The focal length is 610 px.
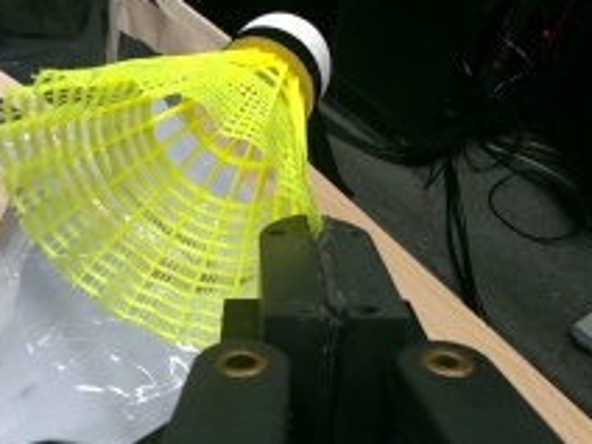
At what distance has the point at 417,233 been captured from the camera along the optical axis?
149.7 centimetres

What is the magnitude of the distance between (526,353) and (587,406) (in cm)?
14.7

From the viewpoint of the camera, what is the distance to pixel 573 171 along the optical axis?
1.733m

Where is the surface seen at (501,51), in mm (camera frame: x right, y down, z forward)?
(565, -471, 1723)

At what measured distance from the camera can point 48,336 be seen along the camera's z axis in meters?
0.377

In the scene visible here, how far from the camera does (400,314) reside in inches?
3.16

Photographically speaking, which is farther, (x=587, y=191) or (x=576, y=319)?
(x=587, y=191)

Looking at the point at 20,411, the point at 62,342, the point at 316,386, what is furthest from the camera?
the point at 62,342

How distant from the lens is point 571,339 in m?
1.344

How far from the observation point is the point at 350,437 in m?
0.081

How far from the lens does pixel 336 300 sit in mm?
84

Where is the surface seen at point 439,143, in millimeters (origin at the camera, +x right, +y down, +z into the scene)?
(385, -211, 1672)

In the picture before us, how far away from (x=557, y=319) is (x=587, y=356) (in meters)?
0.099

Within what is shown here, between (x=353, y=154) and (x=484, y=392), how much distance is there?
64.51 inches

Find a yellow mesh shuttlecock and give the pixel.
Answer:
(157, 177)

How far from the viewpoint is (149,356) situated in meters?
0.384

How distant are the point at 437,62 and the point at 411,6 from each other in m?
0.150
